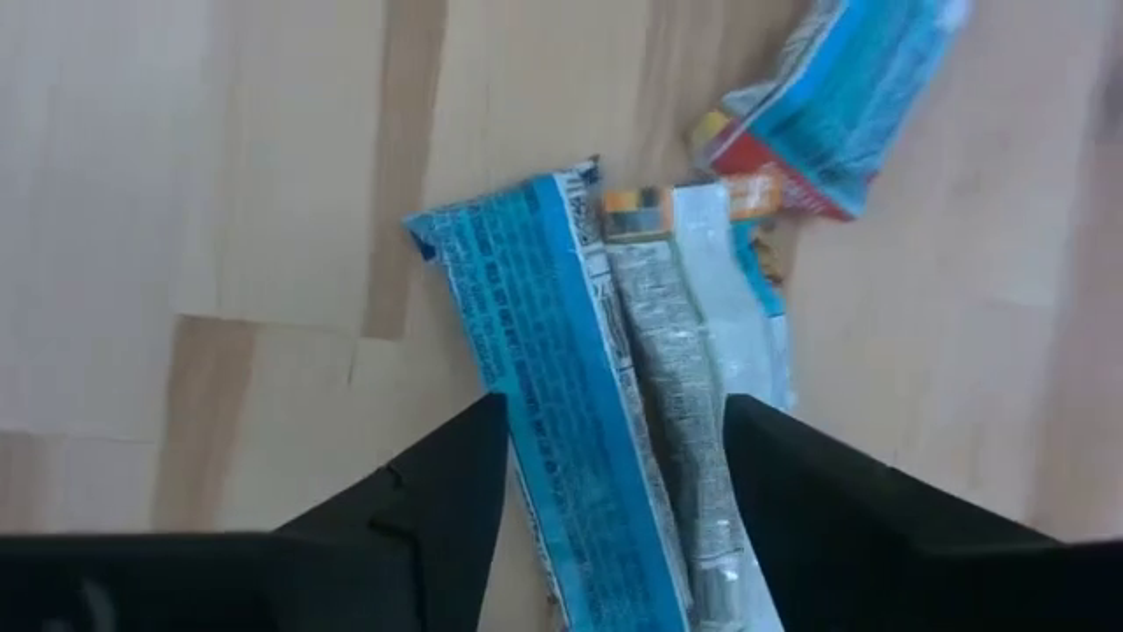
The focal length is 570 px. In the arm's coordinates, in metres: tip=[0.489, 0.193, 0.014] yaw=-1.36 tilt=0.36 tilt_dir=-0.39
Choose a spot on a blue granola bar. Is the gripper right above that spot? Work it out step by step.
Blue granola bar: pixel (571, 413)
Spot straight below the gripper: (617, 414)
Offset right in the image ~ -0.009 m
Offset up in the image ~ 0.001 m
Image right, in the arm's axes = (cos(yaw), sin(yaw)) = (cos(-1.36), sin(-1.36)) = (0.209, -0.978)
Image up, in the arm's axes = (-sin(yaw), cos(yaw)) = (0.978, 0.209)
Move = offset right * image right + offset up * image up = -0.009 * (0.209, -0.978) + 0.001 * (0.978, 0.209) = (-0.001, 0.009) m
Target = tip + move = (0.489, 0.193) + (-0.001, 0.009) = (0.488, 0.202) m
Distance to move = sqrt((-0.001)**2 + 0.009**2) = 0.009 m
Lined up (within 0.02 m)? 0.009 < 0.02, so yes
